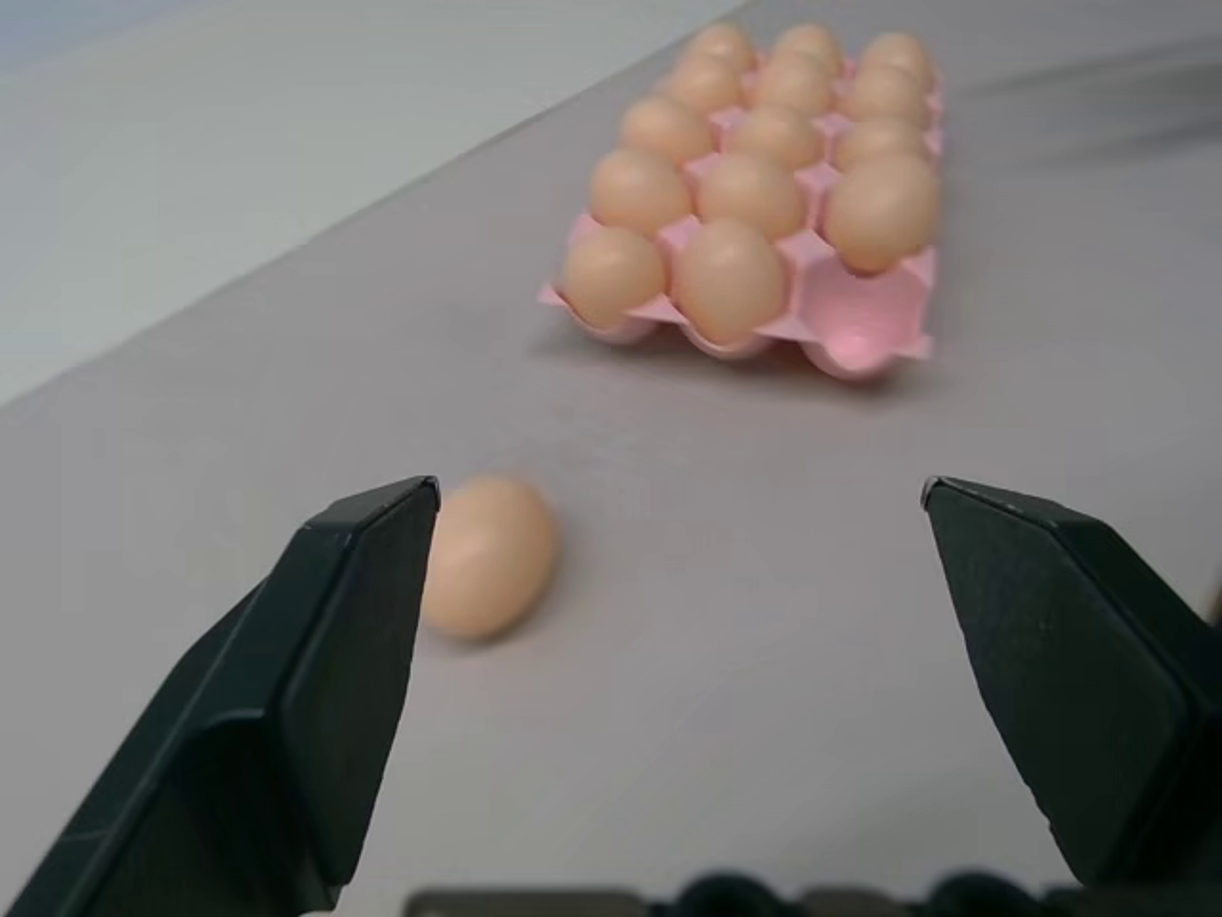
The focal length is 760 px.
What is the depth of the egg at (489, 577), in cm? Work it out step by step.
True size ≈ 4.2 cm
Edge pixels: (478, 638), (508, 478)
Apparent size = √((508 - 478)² + (638 - 478)²) = 163 px
Distance from the camera = focal length × true size / apparent size = 760 × 4.2 / 163 = 19.6 cm
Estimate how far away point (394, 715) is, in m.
0.084
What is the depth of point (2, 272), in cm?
35.6
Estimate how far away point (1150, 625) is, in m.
0.065
